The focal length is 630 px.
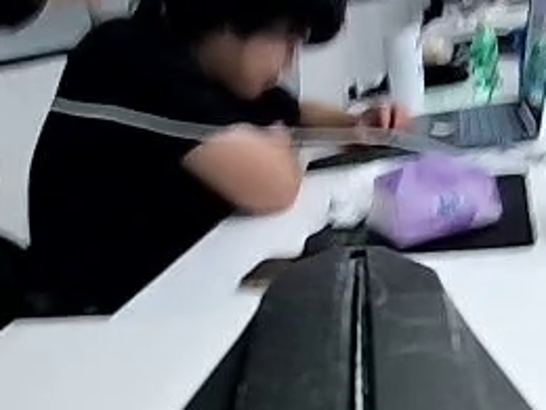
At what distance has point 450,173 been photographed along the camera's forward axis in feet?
2.159

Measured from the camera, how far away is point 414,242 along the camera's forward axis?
641 mm

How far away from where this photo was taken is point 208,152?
845 mm

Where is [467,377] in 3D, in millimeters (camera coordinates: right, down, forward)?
(20, 18, 63)

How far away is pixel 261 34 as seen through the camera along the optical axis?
34.23 inches

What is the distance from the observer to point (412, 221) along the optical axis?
62.5 cm

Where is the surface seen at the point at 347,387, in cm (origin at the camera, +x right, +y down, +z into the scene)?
(0.8, 1.9, 6.5)

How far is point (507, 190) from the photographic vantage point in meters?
0.775

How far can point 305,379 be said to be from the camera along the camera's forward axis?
66 mm

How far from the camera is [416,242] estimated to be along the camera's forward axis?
645 millimetres

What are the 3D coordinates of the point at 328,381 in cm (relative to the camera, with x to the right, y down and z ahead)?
(0.6, 1.8, 6.5)

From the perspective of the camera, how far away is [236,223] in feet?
2.859
